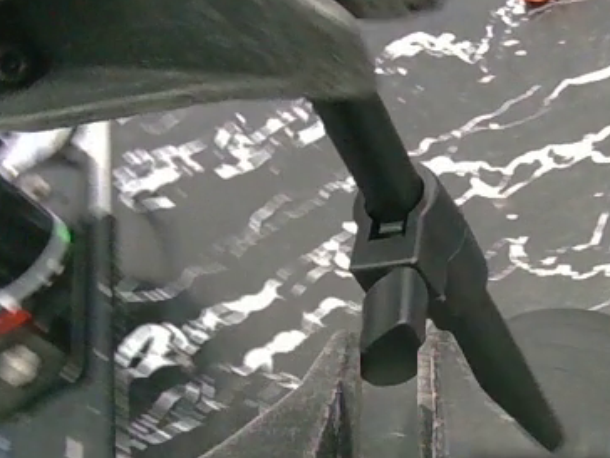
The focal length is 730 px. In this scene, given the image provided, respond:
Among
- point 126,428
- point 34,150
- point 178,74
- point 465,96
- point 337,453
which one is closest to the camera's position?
point 337,453

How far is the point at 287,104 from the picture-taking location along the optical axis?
456mm

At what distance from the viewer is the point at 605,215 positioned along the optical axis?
0.29m

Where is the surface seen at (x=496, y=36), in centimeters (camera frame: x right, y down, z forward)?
(10.8, -10.8, 40.1)

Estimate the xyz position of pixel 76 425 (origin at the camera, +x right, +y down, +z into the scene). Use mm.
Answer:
(-110, 97, 376)

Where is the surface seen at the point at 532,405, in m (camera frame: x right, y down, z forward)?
(0.061, 0.048, 0.188)

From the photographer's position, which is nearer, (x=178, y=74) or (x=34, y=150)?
(x=178, y=74)

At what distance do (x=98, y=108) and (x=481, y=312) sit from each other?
90mm

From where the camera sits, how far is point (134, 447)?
1.142ft

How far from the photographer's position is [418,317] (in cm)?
13.2

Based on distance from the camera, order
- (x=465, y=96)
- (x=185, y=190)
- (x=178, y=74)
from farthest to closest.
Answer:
1. (x=185, y=190)
2. (x=465, y=96)
3. (x=178, y=74)

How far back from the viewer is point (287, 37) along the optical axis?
0.340 feet

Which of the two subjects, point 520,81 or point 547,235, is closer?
point 547,235

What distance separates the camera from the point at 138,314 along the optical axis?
1.326ft

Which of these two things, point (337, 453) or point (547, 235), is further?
point (547, 235)

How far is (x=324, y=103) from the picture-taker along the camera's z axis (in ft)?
0.42

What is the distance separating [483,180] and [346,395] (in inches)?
9.97

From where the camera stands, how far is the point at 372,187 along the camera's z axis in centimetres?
14.0

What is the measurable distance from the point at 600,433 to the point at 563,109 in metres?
0.17

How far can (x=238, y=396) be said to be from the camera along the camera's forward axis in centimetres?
33.5

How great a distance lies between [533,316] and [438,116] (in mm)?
142

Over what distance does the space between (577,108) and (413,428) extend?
0.949 ft

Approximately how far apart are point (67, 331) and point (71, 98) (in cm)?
30.5
